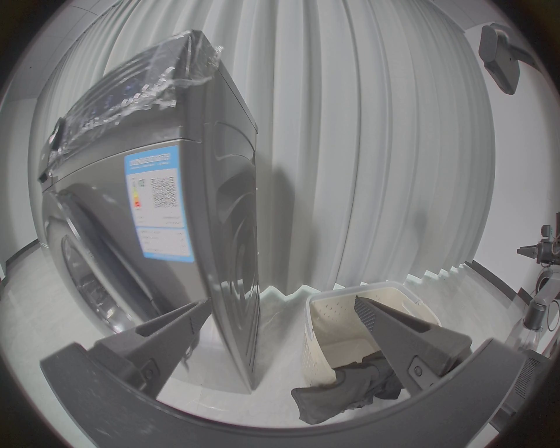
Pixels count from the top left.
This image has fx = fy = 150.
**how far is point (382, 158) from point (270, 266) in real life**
79 cm

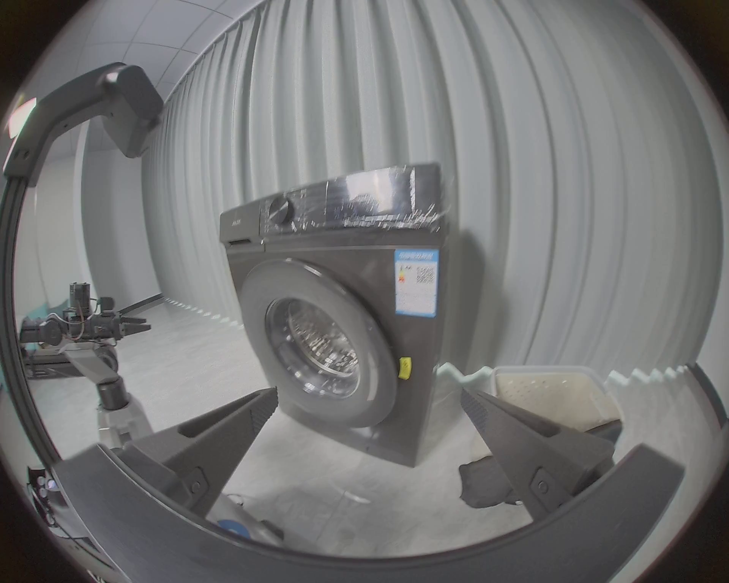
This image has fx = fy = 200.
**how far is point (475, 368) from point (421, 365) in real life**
73 cm

